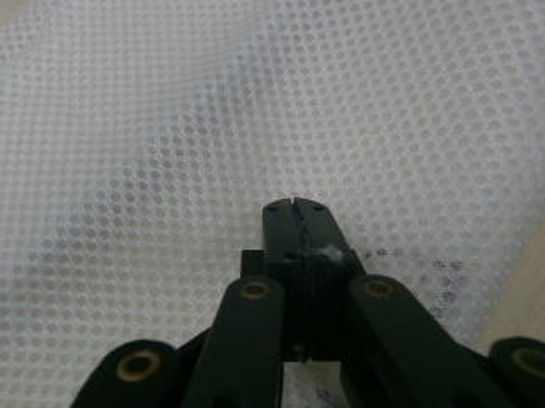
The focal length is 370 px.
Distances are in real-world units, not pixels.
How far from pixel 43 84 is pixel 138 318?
0.108 m

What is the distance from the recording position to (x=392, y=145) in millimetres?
118

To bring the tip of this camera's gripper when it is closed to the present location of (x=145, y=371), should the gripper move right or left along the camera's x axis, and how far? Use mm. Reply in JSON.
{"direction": "left", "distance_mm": 26}

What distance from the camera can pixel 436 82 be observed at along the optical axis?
0.447 ft

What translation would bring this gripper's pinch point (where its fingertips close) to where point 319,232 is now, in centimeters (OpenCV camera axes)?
(0.4, -0.1, -2.5)

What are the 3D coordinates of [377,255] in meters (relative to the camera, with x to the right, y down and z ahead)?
(0.029, 0.014, 0.104)

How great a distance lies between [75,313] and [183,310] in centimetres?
4.6

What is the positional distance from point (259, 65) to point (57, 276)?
0.354 ft

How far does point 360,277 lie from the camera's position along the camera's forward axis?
2.96 inches

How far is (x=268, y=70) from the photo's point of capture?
0.479ft

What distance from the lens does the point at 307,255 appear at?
0.264 ft

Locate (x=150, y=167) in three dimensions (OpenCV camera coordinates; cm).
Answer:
(-4.5, -1.3, 13.5)

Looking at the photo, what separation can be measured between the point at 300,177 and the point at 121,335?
7.2 cm

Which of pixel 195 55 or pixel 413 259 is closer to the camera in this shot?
pixel 413 259

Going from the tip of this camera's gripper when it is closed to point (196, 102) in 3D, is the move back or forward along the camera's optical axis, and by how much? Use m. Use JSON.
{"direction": "forward", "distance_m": 0.027}

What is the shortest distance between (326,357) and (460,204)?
62 millimetres

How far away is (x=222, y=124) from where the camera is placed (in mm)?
141

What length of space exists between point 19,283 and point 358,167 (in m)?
0.120

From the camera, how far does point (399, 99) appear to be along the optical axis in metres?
0.138

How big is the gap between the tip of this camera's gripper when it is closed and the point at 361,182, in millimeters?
25

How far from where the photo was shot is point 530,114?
124mm

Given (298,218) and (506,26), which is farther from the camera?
(506,26)

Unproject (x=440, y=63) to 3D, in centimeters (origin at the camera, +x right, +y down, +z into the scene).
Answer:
(6.2, -5.2, 13.7)

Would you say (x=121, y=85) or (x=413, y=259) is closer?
(x=413, y=259)

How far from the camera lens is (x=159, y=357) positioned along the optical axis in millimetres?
58
